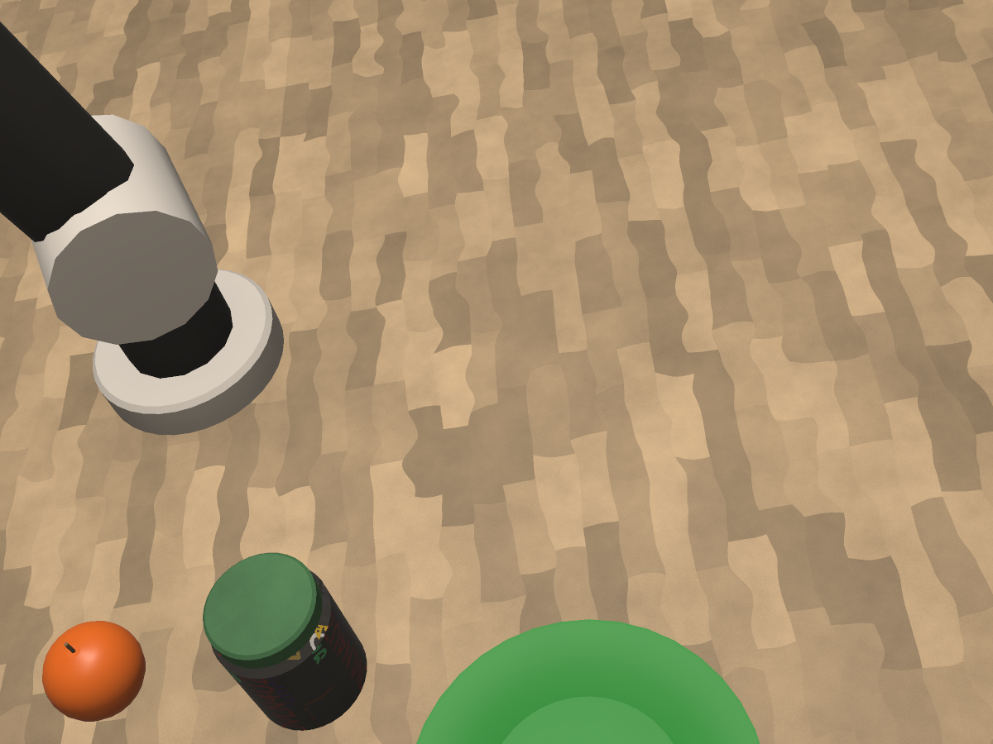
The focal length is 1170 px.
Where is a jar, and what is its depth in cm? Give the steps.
Position in the image: (285, 641)
Edges: (238, 682), (334, 599)
Apparent size = √((334 − 238)² + (682 − 599)²) = 127 px
Real size ≈ 6.9 cm
Distance = focal length × real size / apparent size = 1170 × 6.9 / 127 = 63.6 cm
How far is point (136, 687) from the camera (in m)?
0.728
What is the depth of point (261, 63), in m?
1.160
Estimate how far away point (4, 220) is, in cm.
108.1
